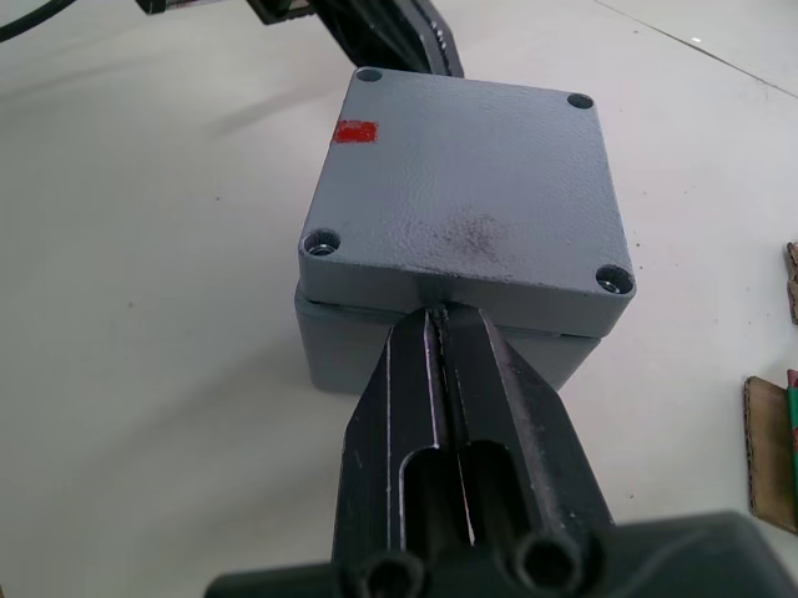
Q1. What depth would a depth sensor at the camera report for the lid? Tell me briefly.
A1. Around 0.110m.

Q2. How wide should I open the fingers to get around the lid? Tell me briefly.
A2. Somewhere near 0.067m.

